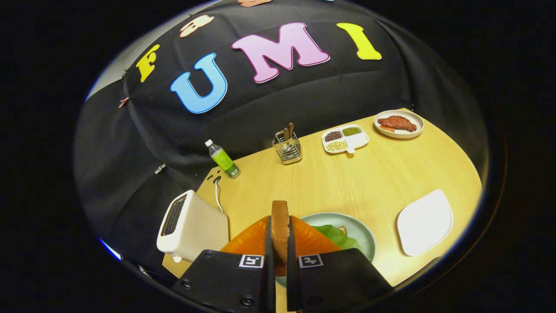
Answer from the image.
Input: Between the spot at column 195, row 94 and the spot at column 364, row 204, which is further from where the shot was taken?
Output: spot at column 195, row 94
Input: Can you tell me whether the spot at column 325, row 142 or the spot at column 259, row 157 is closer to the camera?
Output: spot at column 325, row 142
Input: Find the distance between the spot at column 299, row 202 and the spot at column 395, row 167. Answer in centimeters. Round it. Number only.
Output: 27
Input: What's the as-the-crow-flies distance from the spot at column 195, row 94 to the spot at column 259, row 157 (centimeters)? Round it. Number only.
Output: 49
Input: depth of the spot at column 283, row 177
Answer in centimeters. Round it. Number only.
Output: 45
